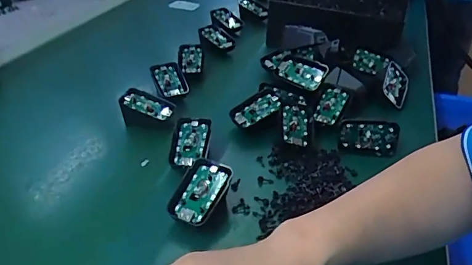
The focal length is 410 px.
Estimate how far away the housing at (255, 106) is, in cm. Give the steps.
Endpoints: (233, 122), (278, 95)
Actual span ~ 6.8 cm
Span in pixels = sqrt((278 - 233)**2 + (122 - 95)**2) = 52 px
Depth = focal length * actual span / span in pixels = 410 * 6.8 / 52 = 53.6 cm
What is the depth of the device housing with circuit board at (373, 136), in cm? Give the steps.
Endpoints: (339, 133), (398, 140)
Actual span ~ 7.2 cm
Span in pixels = sqrt((398 - 339)**2 + (140 - 133)**2) = 59 px
Depth = focal length * actual span / span in pixels = 410 * 7.2 / 59 = 50.0 cm
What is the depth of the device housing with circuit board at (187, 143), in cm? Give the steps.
Endpoints: (188, 118), (188, 167)
Actual span ~ 5.7 cm
Span in pixels = 167 - 118 = 49 px
Depth = focal length * actual span / span in pixels = 410 * 5.7 / 49 = 47.7 cm
